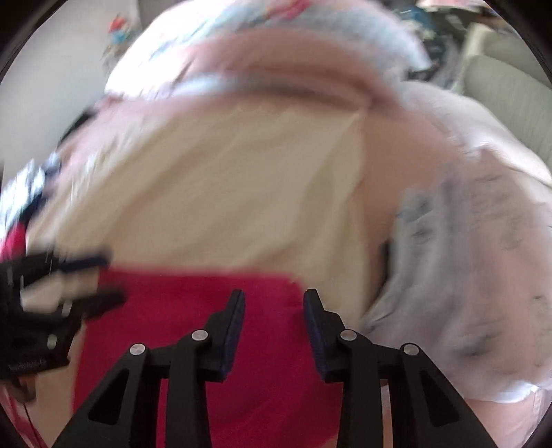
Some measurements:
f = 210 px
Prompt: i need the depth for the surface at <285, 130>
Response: 282 millimetres

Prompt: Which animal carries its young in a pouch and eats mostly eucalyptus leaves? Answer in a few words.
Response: the koala

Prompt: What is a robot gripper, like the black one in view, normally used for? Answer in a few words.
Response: grasping and moving objects

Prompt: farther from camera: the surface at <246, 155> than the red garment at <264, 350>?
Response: yes

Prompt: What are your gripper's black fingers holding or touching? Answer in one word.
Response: Fabric

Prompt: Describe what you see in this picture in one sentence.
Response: Black gripper fingers reach in over a heap of soft, crumpled cloth in red, cream, pink and white, with the background blurred.

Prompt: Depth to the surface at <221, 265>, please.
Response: 157 millimetres

